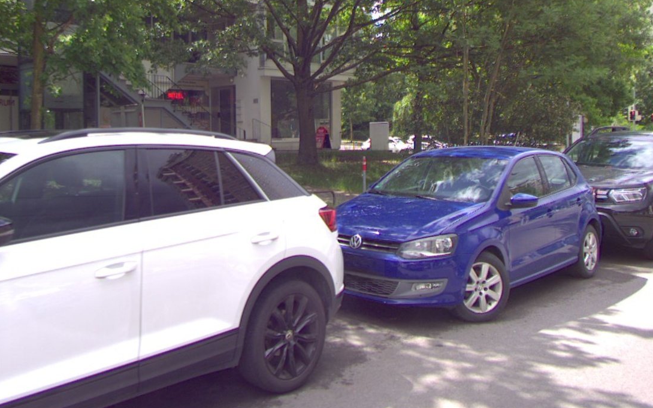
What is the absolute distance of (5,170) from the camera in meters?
2.48

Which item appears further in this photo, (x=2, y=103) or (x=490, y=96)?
(x=2, y=103)

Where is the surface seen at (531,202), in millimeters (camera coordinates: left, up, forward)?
(-1848, 31, 5753)

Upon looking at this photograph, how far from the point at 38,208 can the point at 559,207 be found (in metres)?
4.96

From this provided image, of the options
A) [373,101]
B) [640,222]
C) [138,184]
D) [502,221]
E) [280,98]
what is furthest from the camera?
[373,101]

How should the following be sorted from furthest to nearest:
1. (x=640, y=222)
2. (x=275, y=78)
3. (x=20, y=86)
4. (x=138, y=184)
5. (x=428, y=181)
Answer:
(x=275, y=78) > (x=20, y=86) > (x=640, y=222) > (x=428, y=181) > (x=138, y=184)

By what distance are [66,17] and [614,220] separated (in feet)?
25.2

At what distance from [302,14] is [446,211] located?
13066 mm

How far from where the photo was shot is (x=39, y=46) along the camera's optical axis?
9052 mm

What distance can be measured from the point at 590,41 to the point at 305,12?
818 centimetres

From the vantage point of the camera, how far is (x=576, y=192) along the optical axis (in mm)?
6777

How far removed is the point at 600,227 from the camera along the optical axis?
289 inches

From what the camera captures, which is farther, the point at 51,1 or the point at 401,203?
the point at 51,1

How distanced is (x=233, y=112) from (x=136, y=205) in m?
24.0

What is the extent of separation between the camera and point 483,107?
15.0 meters

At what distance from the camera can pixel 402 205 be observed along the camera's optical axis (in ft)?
18.1

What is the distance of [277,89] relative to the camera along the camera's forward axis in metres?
33.1

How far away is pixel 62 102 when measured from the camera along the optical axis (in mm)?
17455

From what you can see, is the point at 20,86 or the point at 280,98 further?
the point at 280,98

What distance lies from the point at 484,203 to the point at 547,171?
1.32 metres

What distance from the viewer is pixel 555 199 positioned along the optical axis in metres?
6.36

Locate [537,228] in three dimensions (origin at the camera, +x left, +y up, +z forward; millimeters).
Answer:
(-1961, -199, 5997)

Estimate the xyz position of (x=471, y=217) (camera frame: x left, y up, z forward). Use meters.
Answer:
(-1.20, -0.09, 5.27)
